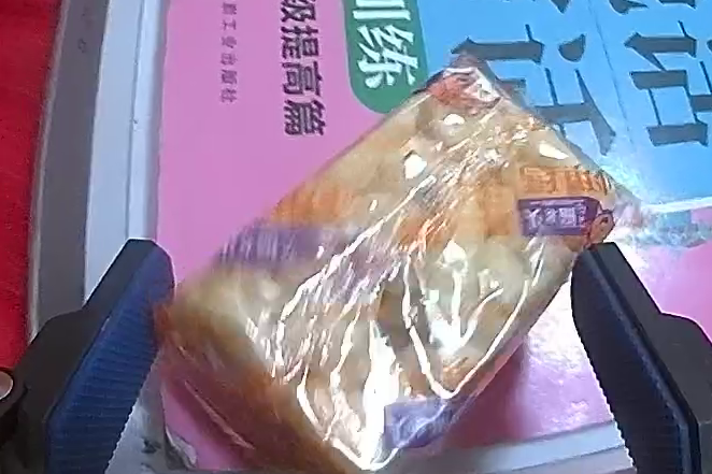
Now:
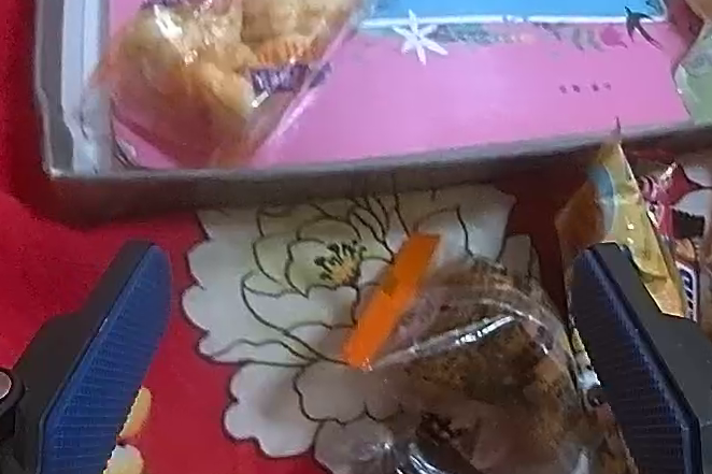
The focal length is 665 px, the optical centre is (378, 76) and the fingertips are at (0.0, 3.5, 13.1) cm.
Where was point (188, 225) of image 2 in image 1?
out of view
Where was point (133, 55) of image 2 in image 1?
[195, 334]
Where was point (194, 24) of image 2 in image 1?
[300, 310]
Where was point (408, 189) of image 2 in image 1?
out of view
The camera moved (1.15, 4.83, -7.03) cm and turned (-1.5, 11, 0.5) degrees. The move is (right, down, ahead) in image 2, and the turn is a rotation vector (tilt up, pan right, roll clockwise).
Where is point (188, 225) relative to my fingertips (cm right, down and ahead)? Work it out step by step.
Same point in image 1: out of view, so can't triangulate
Estimated depth: about 16.8 cm
Right of the camera: about -5.0 cm
Down from the camera: about 3.9 cm
Offset = (right, down, depth) - fingertips = (-5.0, 3.9, 16.8) - (0.0, 3.5, 13.1) = (-5.0, 0.4, 3.7) cm
Between the fingers? no
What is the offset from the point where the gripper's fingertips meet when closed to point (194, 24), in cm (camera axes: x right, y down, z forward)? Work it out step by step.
Same point in image 1: (300, 310)
Lens distortion: small
With the camera's turn undone = (300, 310) rotated by (1.5, -11, -0.5) degrees = (169, 301)
Disparity in y = 301 - 24 = 277 px
Pixels from centre = 301 - 76 = 225 px
Depth = (focal length * move down - pixels from centre * move ahead) / disparity = (665 * 4.83 - 225 * (-7.03)) / 277 = (3211.95 - (-1581.75)) / 277 = 4793.7 / 277 = 17.3 cm
Right of the camera = (x - centre x) * depth / focal length = (194 - 378) * 17.3 / 665 = -4.8 cm
Down from the camera = (y - centre y) * depth / focal length = (24 - 76) * 17.3 / 665 = -1.4 cm
Offset = (right, down, depth) - fingertips = (-4.8, -1.4, 17.3) - (0.0, 3.5, 13.1) = (-4.8, -4.9, 4.2) cm
Between the fingers? no
